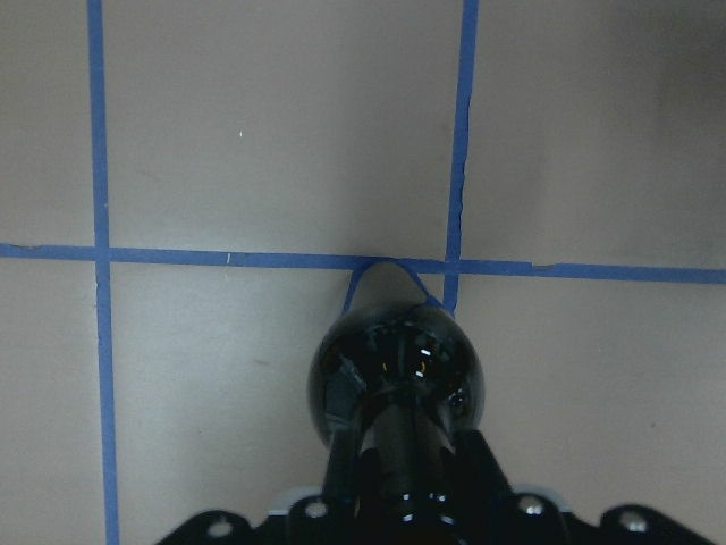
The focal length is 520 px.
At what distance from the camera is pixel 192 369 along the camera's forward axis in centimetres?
38.0

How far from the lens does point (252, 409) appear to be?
0.38 metres

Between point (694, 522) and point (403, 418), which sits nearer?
point (403, 418)

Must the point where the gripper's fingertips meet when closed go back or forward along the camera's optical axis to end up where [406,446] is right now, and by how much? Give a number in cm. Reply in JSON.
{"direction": "back", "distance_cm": 2.0}

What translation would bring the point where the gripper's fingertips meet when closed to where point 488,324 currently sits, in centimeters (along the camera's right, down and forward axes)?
(7.4, -2.1, 21.4)

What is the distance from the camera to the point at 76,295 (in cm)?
37.3

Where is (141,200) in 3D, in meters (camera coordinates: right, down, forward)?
(-0.157, -0.049, 0.364)

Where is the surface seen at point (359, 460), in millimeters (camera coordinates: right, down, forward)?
(-2, 52, 143)

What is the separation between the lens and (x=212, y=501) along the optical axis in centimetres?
39.4

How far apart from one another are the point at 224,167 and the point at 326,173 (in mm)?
70

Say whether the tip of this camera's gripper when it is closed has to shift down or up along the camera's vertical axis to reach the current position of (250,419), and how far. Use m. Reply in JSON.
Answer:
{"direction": "down", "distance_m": 0.050}

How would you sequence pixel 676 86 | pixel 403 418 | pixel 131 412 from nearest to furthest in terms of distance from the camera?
pixel 403 418 → pixel 676 86 → pixel 131 412

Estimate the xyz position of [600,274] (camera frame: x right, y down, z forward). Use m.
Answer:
(0.164, 0.002, 0.369)

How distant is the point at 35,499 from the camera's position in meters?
0.40

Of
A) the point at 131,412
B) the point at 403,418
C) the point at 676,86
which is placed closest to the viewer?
the point at 403,418

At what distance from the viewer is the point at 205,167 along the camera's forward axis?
0.36m

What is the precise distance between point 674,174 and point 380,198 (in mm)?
202

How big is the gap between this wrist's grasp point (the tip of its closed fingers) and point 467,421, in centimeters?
4.1

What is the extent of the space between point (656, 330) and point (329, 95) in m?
0.28

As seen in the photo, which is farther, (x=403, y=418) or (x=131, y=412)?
(x=131, y=412)

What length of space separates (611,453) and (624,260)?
0.14 m

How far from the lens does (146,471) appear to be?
39.1 cm

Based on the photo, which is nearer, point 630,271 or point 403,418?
point 403,418

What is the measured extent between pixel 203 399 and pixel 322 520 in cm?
29.8

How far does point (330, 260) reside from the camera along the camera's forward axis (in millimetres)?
369

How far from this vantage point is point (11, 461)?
391 mm

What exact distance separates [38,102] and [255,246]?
0.18 m
